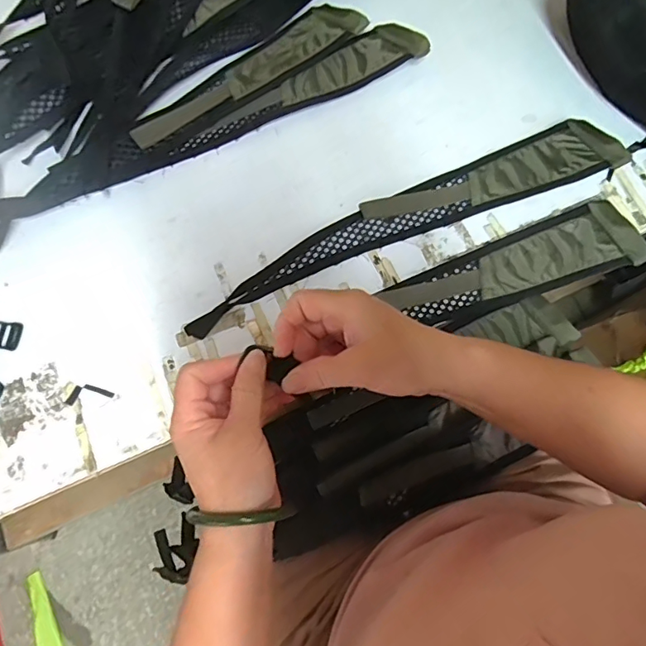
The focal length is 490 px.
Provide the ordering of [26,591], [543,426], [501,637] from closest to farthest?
1. [501,637]
2. [543,426]
3. [26,591]

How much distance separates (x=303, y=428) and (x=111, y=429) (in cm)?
17.9

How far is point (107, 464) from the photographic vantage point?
1.473 feet

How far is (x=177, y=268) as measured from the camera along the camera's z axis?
492mm

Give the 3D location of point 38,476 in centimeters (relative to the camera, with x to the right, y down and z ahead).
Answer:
(-24.8, 13.3, 44.4)

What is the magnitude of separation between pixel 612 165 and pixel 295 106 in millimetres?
357

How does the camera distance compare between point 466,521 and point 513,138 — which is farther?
point 513,138

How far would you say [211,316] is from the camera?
0.48 metres

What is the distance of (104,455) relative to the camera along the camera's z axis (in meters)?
0.45

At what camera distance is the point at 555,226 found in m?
0.51

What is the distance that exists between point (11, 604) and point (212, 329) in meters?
0.99

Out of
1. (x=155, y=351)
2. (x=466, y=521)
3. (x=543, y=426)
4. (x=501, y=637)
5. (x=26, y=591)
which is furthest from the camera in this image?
(x=26, y=591)

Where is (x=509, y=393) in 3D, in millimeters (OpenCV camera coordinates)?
(127, 47, 328)

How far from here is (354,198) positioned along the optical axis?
516mm

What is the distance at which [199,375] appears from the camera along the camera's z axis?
34.5 cm

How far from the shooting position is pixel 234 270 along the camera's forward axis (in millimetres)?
496

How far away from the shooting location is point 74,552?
109.4cm

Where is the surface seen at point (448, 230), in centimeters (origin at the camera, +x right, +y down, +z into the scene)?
(13.5, -10.0, 51.2)

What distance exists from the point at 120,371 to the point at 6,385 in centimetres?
10.1

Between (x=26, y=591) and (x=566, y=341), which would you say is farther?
(x=26, y=591)

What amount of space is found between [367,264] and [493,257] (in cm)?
13.2

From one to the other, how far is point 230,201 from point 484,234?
0.27 metres

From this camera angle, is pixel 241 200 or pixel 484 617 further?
pixel 241 200
